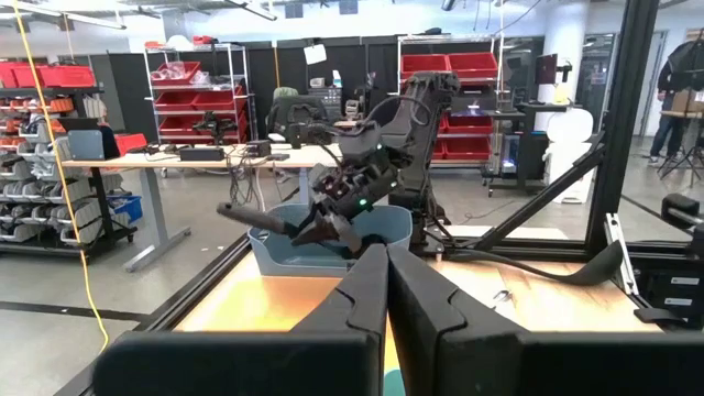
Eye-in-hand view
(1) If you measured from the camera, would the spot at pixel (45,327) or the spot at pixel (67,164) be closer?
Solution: The spot at pixel (45,327).
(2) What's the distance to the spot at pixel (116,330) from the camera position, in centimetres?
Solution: 179 cm.
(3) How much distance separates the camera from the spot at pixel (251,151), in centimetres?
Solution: 221 cm.
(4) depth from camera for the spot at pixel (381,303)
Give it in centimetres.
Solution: 7 cm.
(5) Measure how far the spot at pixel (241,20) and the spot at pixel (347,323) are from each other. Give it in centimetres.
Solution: 514 cm.
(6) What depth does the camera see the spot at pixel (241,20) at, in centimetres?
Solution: 444 cm.
